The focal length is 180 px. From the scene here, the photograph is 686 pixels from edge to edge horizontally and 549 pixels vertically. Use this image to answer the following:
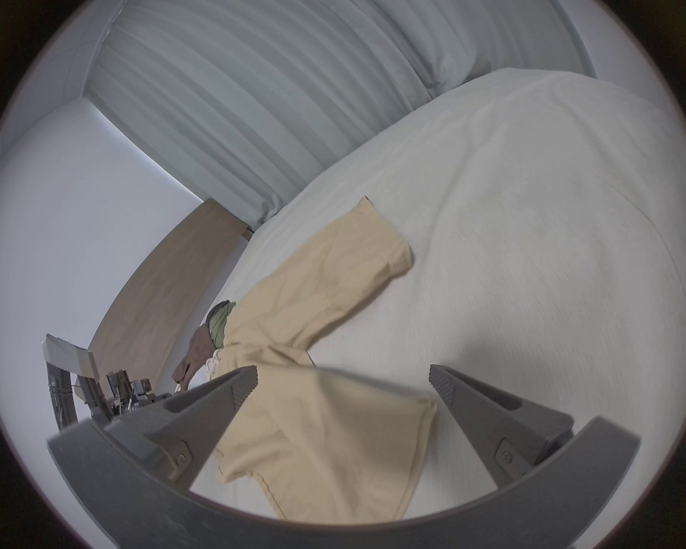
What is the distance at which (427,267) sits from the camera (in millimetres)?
163

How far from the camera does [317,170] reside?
3.483 feet

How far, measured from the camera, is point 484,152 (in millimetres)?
199

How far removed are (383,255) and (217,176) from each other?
1.42 metres

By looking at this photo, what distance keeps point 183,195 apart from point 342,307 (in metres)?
1.62

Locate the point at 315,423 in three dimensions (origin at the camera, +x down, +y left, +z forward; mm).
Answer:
(115, 20, 120)

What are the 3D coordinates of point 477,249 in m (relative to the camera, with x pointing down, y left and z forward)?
(-0.022, -0.116, 0.137)

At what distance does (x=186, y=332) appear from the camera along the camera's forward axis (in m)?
0.79

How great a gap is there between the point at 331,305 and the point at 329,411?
0.10m

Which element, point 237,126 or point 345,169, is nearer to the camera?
point 345,169

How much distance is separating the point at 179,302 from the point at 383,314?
1138 mm

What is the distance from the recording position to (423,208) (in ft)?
0.73

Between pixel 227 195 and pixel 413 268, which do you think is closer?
pixel 413 268

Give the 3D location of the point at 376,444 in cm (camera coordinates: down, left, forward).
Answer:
(10.9, -2.2, 9.3)

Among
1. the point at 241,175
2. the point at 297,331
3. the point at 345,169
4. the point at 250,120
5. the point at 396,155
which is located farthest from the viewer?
the point at 241,175

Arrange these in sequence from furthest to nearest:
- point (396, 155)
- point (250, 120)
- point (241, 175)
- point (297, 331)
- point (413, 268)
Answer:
point (241, 175) > point (250, 120) > point (396, 155) > point (297, 331) > point (413, 268)

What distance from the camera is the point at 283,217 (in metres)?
0.91

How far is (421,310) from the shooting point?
0.475ft

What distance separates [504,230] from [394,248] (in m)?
0.10

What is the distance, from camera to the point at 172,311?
762mm

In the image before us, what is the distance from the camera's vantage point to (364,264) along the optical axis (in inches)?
7.77

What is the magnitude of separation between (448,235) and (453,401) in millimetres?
148

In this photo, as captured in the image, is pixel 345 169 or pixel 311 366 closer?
pixel 311 366
